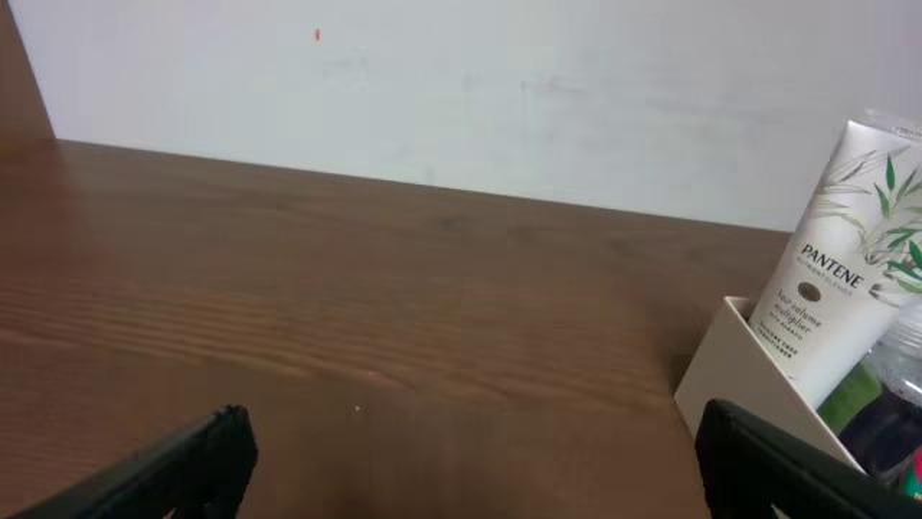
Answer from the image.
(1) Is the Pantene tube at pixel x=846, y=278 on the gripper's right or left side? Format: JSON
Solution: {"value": "right"}
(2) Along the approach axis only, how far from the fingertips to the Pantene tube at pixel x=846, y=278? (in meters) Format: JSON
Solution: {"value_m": 0.124}
